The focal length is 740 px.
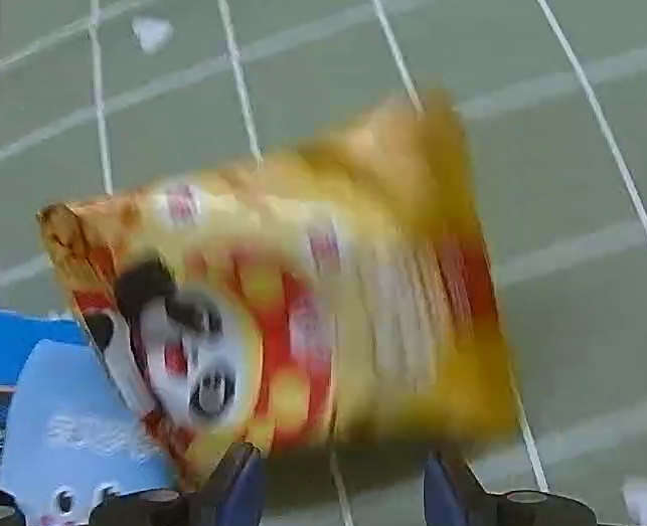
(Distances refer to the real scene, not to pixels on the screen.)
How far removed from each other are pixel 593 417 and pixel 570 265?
0.137 feet

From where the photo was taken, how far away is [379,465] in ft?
0.623

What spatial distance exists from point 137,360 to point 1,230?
104mm

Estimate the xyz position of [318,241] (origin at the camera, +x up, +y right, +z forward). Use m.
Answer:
(0.005, -0.001, 0.170)

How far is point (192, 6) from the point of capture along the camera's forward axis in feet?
0.845

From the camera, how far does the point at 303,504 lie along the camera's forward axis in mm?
191

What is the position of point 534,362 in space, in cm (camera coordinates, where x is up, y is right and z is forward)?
(-2.6, 5.5, 18.8)

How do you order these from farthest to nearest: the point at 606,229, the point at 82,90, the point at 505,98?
the point at 82,90, the point at 505,98, the point at 606,229

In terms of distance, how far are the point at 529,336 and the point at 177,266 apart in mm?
92

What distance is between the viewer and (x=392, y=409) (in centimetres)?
17.3

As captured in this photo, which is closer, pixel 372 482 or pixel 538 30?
pixel 372 482

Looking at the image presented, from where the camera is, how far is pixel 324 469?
19.3cm

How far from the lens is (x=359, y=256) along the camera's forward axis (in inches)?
6.69

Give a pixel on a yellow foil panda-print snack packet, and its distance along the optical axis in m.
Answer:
[291,290], 0.170 m

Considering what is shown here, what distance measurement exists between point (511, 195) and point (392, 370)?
66 millimetres

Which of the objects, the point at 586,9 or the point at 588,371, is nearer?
the point at 588,371

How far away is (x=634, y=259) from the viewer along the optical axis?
0.625 feet

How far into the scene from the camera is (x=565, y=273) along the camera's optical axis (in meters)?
0.194
